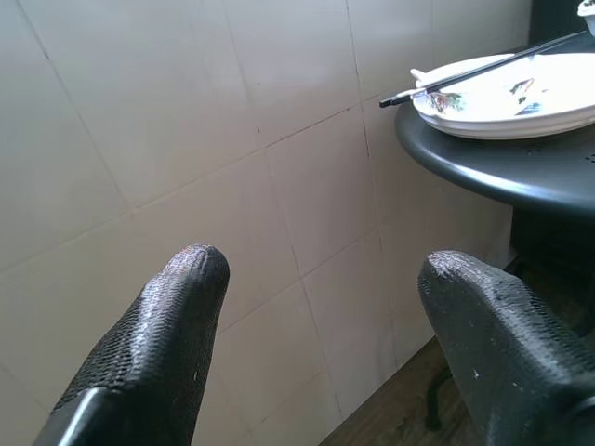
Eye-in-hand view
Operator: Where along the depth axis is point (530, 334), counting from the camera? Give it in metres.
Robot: Somewhere near 0.062 metres.
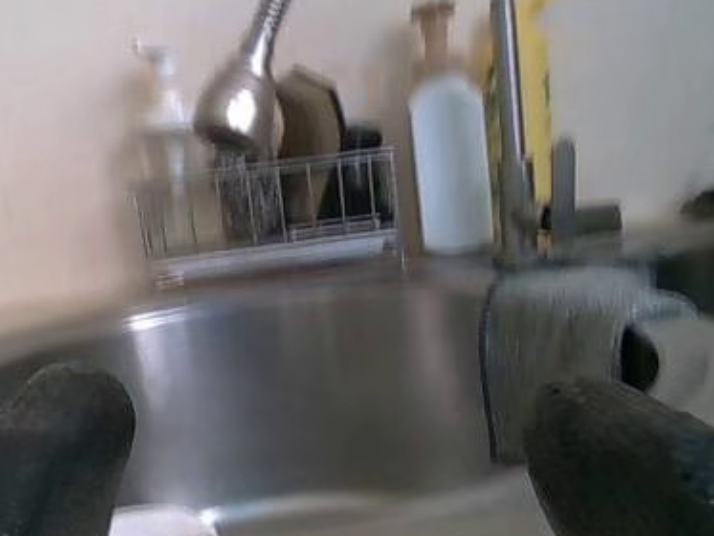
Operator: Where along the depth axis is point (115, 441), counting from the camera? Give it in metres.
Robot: Somewhere near 0.093 metres.
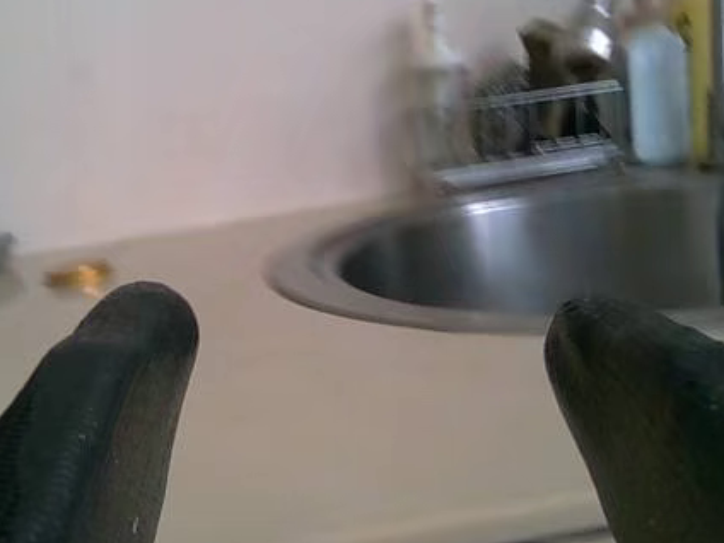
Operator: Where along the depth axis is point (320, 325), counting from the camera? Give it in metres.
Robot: Somewhere near 0.362 metres.
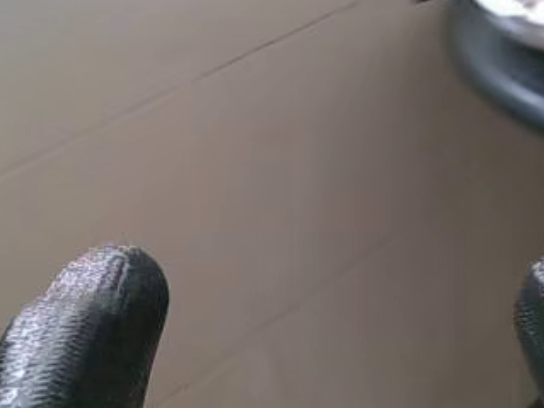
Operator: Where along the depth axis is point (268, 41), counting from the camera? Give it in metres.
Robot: Somewhere near 0.537 metres.
